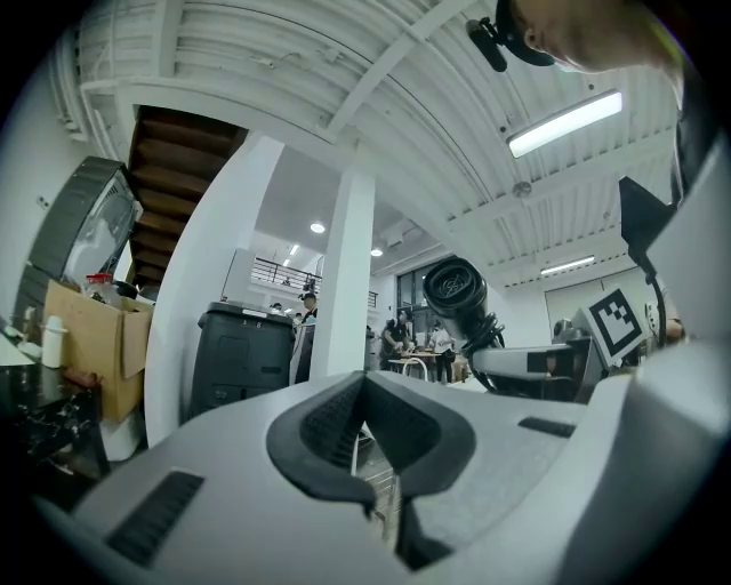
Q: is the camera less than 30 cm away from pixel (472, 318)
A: yes
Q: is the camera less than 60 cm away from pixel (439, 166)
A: no
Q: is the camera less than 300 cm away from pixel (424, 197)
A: yes
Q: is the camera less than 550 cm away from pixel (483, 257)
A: yes
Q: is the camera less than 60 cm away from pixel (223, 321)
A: no
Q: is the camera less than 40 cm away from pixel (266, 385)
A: no
